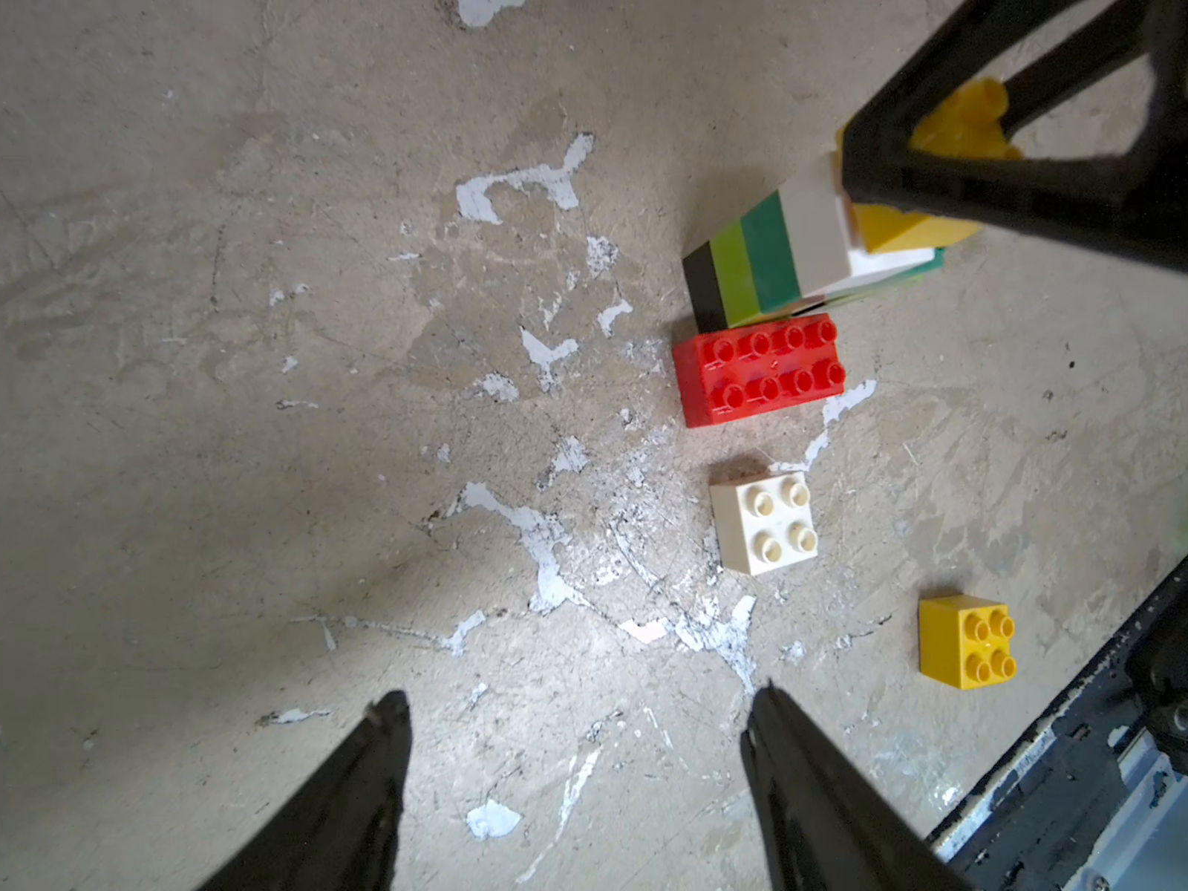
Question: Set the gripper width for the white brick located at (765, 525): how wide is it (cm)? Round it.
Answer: Looks like 4 cm.

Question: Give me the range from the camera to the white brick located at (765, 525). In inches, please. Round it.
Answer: Close to 7 in.

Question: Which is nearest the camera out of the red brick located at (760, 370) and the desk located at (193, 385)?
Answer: Pretty sure it's the desk.

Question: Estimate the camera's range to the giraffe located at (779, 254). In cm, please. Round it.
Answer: Maybe 16 cm.

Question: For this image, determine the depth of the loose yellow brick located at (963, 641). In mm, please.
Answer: Somewhere near 216 mm.

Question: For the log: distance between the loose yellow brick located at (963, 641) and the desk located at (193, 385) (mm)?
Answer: Around 303 mm.

